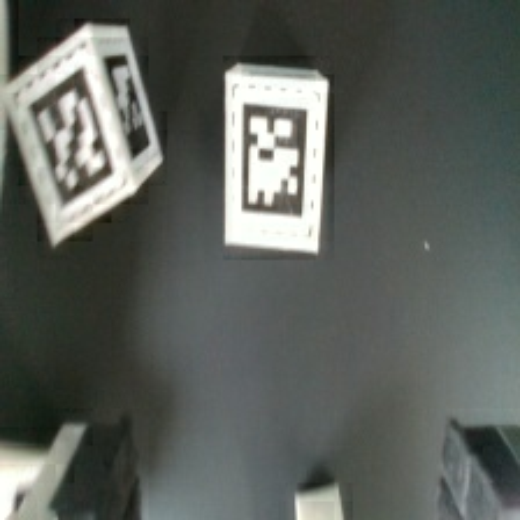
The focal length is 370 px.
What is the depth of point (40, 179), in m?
0.118
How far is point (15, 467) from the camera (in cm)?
13.6
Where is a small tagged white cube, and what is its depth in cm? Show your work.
Location: (275, 117)
Edges: (226, 155), (323, 161)
Apparent size = √((323 − 226)² + (161 − 155)²) = 97 px
True size ≈ 3.1 cm
Distance from the camera = focal length × true size ÷ apparent size = 370 × 3.1 ÷ 97 = 11.8 cm
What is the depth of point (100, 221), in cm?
15.2
